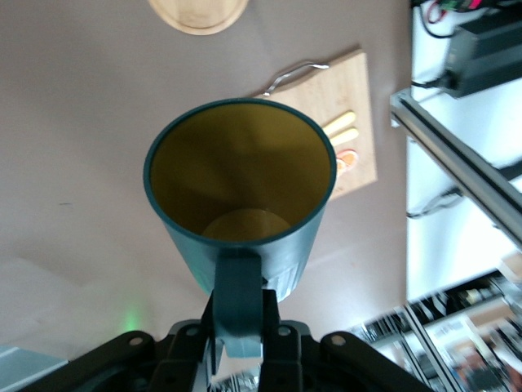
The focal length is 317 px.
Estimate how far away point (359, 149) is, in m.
0.666
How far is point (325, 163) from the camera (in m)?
0.140
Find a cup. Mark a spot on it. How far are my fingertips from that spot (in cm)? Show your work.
Where the fingertips would meet: at (243, 319), depth ≈ 16.4 cm
Cup: at (240, 188), depth ≈ 19.1 cm
Forward = object depth - fingertip depth = 19.1 - 16.4 = 2.7 cm
Right of the fingertips ≈ -0.3 cm
Down from the fingertips ≈ -6.9 cm
Distance = sqrt(forward^2 + right^2 + down^2) = sqrt(2.7^2 + (-0.3)^2 + (-6.9)^2) = 7.4 cm
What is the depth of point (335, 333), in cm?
11.3
